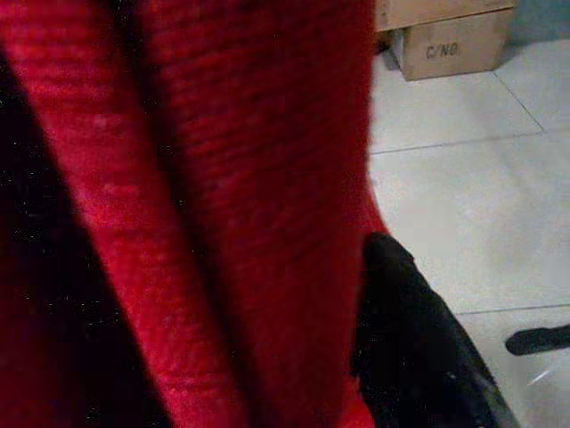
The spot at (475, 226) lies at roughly 806mm from the camera.
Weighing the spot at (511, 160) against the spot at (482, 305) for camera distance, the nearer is the spot at (482, 305).
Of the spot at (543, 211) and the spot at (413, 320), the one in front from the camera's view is the spot at (413, 320).
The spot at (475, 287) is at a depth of 730mm.
